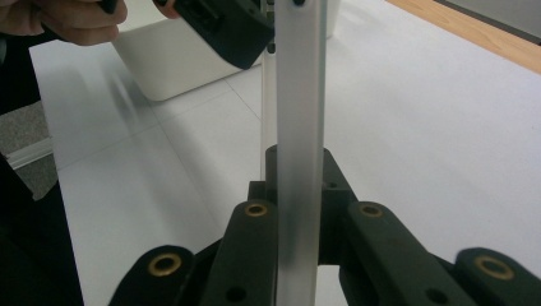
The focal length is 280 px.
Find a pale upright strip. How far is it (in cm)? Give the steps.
Pixel: (300, 128)
Opposite edges: (278, 153), (323, 153)
Apparent span = 323 - 278 = 45 px
True span ≈ 1.1 cm
Distance = focal length * true span / apparent span = 280 * 1.1 / 45 = 6.8 cm
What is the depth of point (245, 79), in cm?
33.9
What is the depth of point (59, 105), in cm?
32.7
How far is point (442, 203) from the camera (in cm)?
23.3
